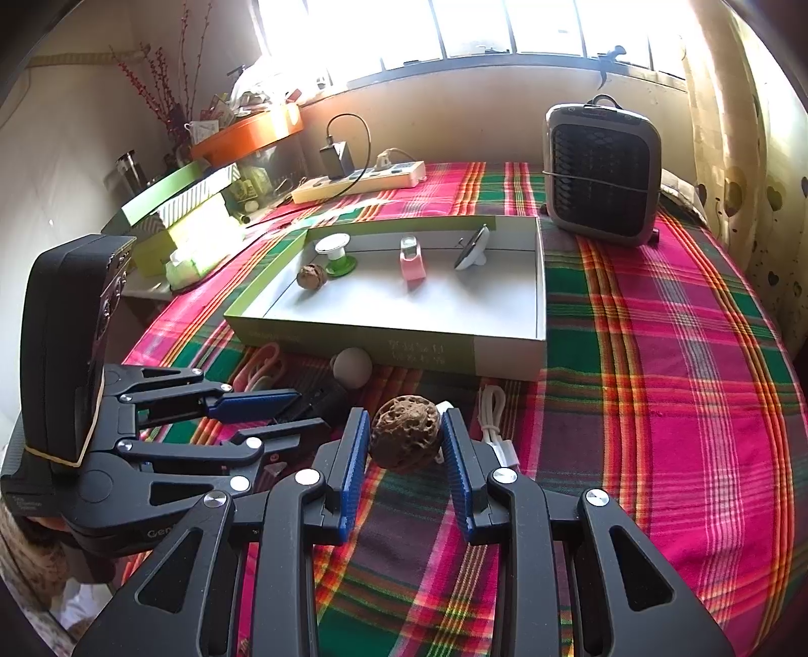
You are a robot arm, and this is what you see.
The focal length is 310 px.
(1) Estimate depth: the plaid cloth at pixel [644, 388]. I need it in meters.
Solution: Approximately 0.145 meters
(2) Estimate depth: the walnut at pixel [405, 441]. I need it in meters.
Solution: Approximately 0.104 meters
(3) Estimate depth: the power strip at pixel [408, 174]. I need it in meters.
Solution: Approximately 0.441 meters
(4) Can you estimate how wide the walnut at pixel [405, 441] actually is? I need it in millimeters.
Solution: Approximately 24 millimeters
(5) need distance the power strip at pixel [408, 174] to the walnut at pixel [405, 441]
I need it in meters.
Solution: Approximately 0.447 meters
